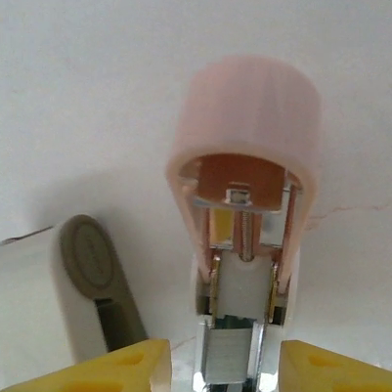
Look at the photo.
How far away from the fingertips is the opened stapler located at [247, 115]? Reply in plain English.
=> roughly 6.5 cm
